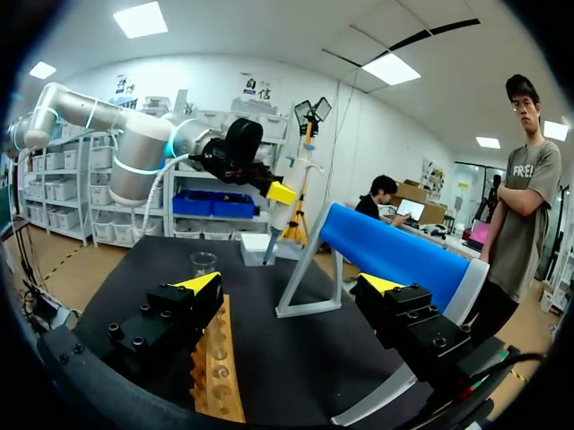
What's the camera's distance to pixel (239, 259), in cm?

I'd say 62.2 cm.

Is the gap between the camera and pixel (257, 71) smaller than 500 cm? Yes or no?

yes

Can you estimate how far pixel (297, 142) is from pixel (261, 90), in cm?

It comes to 87.3 cm.

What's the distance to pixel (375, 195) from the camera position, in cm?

I'd say 159.9 cm.

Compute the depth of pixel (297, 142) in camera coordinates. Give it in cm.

240.7 cm, roughly.

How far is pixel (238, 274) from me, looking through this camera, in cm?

Looks like 52.6 cm.

